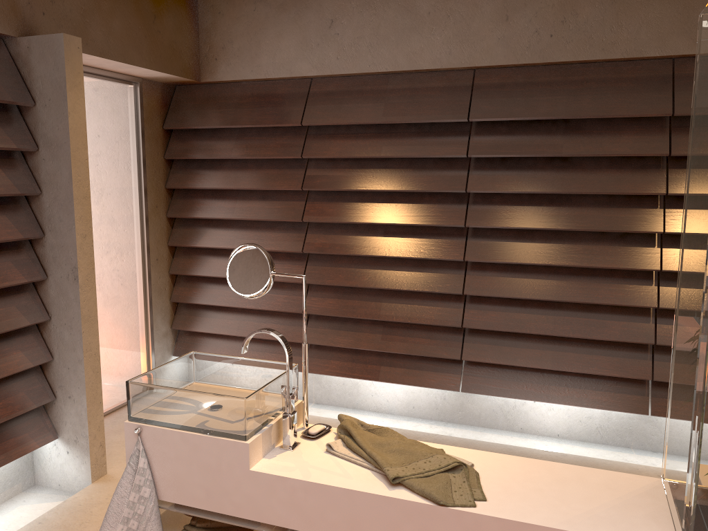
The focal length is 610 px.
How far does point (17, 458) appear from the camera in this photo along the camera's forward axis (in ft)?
8.71

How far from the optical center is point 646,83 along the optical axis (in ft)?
9.97

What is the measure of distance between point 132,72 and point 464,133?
1.93m

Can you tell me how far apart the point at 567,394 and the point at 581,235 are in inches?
33.9

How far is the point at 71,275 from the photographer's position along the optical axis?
271 centimetres

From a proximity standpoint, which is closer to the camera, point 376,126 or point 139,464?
point 139,464

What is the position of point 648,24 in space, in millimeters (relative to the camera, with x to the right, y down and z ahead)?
(1439, -1176, 2993)

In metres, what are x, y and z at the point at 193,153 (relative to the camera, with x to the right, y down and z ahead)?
(-1.02, -0.71, 3.90)

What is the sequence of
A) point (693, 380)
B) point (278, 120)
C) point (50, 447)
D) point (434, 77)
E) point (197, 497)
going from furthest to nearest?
point (278, 120) > point (434, 77) > point (50, 447) > point (197, 497) > point (693, 380)

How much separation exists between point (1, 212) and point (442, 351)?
2318 millimetres

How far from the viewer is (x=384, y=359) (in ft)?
12.2

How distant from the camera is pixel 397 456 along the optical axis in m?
1.73

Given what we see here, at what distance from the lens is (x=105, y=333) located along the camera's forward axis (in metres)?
3.61

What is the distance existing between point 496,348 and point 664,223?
3.55ft

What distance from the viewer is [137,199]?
3.82m

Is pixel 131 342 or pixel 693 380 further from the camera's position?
pixel 131 342

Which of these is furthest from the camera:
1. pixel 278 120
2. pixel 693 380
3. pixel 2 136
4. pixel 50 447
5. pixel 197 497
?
pixel 278 120

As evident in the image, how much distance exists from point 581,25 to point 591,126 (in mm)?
505

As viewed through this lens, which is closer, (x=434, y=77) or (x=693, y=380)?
(x=693, y=380)

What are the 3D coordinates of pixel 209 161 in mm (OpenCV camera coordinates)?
(-933, -674, 3969)

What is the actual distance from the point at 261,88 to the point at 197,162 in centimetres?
64

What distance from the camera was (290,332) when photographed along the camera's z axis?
386 centimetres

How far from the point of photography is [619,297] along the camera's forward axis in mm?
3152
